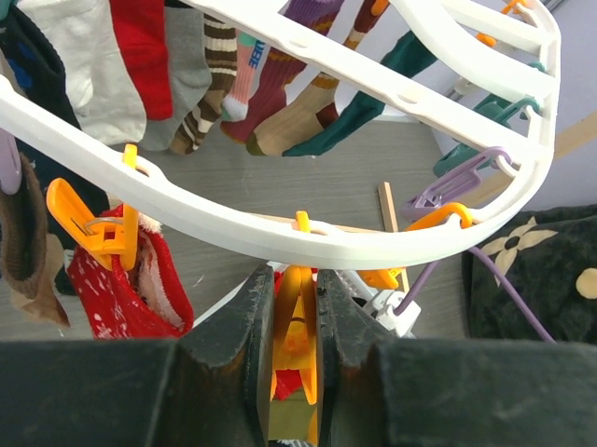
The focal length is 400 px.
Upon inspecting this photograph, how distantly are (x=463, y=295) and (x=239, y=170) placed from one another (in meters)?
0.52

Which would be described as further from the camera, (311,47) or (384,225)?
(384,225)

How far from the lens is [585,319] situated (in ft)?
1.95

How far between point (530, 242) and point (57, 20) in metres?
0.76

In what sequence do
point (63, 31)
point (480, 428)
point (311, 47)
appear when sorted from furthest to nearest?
point (63, 31)
point (311, 47)
point (480, 428)

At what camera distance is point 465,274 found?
0.85 meters

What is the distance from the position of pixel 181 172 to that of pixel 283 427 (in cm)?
42.0

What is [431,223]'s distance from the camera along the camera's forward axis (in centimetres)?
15.5

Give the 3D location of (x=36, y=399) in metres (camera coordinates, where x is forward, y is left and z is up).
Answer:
(0.031, 0.021, -0.014)

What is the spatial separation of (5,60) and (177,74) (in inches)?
9.42

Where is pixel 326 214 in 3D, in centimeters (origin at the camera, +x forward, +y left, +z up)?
(77.2, -5.3, 1.7)

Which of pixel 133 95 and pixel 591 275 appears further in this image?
pixel 591 275

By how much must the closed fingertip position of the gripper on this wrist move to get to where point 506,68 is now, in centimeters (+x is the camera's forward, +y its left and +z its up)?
(7.9, -12.1, 10.7)

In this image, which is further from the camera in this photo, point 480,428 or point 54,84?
point 54,84

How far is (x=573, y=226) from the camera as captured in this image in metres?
0.68

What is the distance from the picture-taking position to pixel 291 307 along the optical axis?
127mm

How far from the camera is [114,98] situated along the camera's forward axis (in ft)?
1.47

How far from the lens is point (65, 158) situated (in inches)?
4.81

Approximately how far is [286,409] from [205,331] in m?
0.45

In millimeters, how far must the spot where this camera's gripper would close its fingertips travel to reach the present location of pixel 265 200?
579

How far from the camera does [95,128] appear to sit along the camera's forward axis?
0.48 m

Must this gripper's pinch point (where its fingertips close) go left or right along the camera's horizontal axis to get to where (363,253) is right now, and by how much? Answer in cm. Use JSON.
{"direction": "right", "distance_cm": 2.3}

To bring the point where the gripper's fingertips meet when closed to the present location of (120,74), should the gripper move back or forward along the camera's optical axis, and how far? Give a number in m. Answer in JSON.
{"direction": "forward", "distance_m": 0.276}

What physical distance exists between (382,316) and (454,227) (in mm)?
252

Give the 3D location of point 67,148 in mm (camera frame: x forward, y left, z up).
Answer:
(121, 70, 23)

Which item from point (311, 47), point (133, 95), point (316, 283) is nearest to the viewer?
point (316, 283)

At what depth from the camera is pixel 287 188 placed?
0.76m
